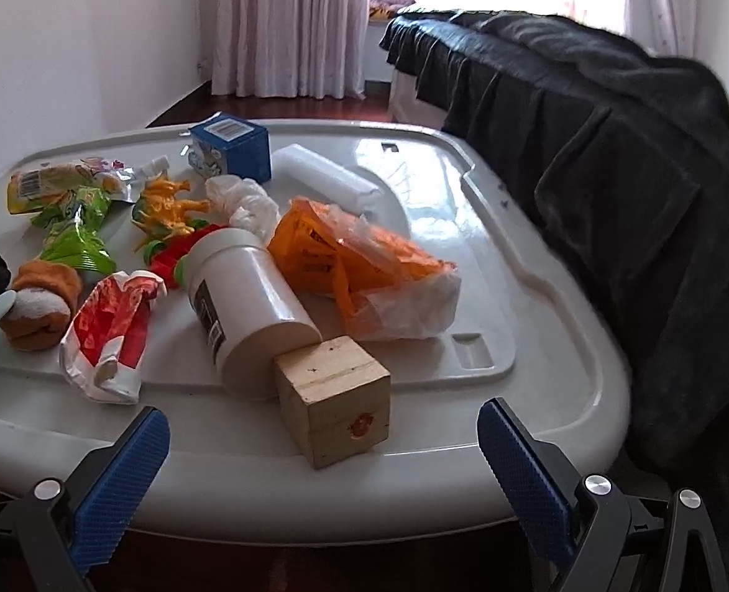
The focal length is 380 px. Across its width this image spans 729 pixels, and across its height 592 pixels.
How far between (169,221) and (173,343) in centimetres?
9.0

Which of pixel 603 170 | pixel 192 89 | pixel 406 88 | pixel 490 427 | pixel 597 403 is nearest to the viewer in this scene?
pixel 490 427

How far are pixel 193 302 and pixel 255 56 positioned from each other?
1.983 metres

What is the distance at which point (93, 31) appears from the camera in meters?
0.691

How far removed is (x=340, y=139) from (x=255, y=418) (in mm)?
350

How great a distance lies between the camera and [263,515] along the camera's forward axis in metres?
0.128

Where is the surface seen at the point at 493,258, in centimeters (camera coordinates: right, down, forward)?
(9.8, -2.9, 27.7)

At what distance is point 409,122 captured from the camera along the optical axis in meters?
1.127

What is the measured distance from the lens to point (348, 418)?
0.136 meters

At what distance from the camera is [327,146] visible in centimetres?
40.1

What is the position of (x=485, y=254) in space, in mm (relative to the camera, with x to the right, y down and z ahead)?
(92, -31, 279)

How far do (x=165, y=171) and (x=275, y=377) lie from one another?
27.7 centimetres

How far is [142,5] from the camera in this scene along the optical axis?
2.966 feet

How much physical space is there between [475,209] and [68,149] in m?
0.517

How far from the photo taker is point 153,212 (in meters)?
0.227

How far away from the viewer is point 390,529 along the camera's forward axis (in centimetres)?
13.4

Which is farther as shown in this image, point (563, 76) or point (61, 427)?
point (563, 76)

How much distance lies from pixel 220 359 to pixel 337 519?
0.257ft

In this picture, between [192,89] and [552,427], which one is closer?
[552,427]

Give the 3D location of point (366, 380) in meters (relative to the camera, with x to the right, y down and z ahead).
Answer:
(0.001, 0.030, 0.135)

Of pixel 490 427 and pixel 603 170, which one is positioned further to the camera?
pixel 603 170

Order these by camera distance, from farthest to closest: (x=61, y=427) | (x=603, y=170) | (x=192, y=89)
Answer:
(x=192, y=89) > (x=603, y=170) > (x=61, y=427)

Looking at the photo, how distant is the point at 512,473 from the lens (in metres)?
0.084
